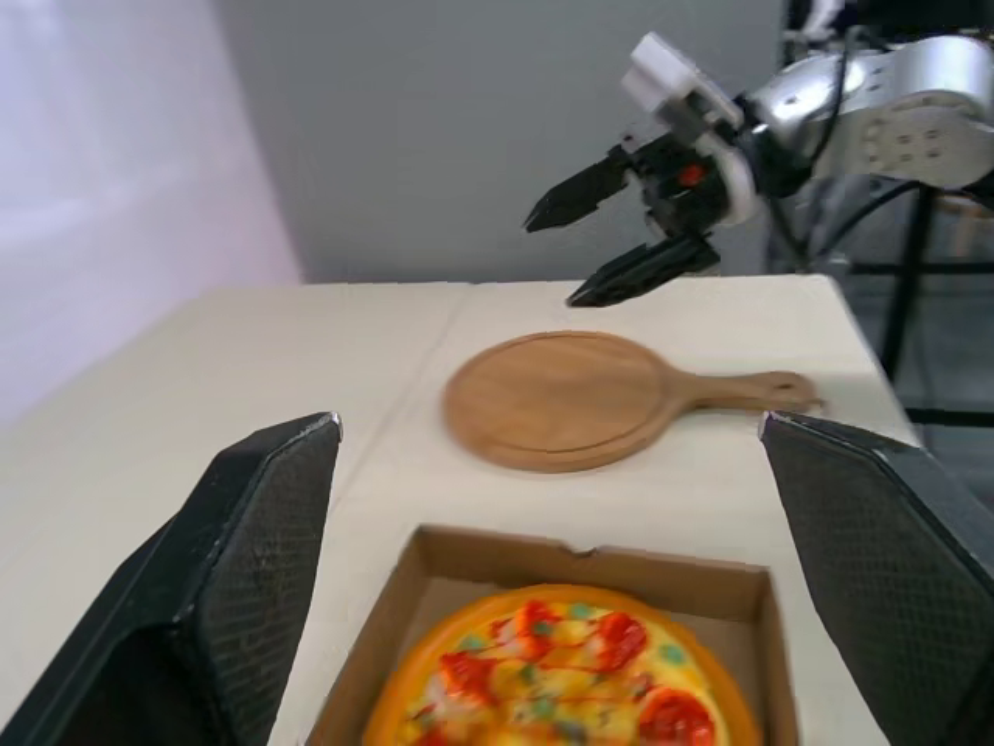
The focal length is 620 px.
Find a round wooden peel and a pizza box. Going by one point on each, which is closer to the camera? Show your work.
Round wooden peel: at (556, 400), depth ≈ 52.9 cm
Pizza box: at (451, 568), depth ≈ 36.9 cm
Depths: 36.9 < 52.9
Closer to the camera: pizza box
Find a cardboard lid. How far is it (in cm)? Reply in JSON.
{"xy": [892, 536], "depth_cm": 6.9}
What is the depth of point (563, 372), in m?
0.570
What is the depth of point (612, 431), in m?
0.474
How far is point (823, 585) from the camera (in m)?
0.085
